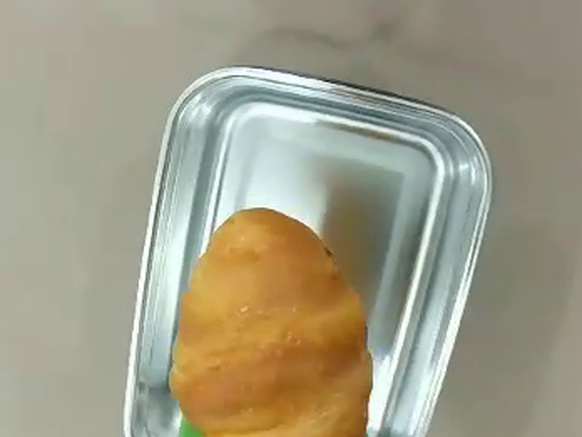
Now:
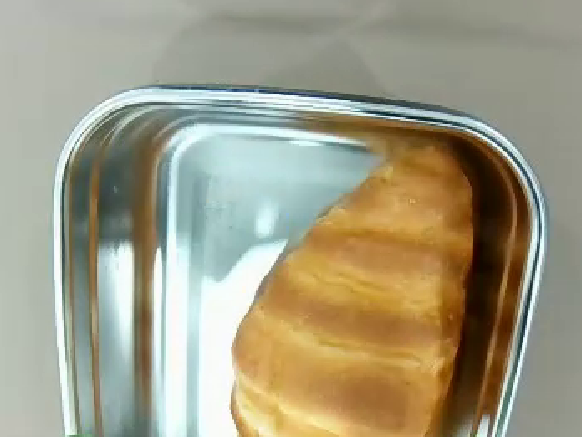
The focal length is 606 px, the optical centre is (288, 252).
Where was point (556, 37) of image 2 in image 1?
[520, 74]
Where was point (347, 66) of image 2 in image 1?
[369, 77]
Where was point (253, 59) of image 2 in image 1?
[304, 63]
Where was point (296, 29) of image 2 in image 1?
[337, 46]
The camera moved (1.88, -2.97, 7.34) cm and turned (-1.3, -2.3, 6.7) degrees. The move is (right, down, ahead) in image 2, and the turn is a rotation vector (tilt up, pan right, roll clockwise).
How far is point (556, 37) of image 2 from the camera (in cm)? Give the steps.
In image 1: (520, 74)
Lens distortion: too large to triangulate
Estimated depth ~ 17.2 cm
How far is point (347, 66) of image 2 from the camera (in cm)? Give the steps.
In image 1: (369, 77)
Lens distortion: too large to triangulate
Estimated depth ~ 18.6 cm
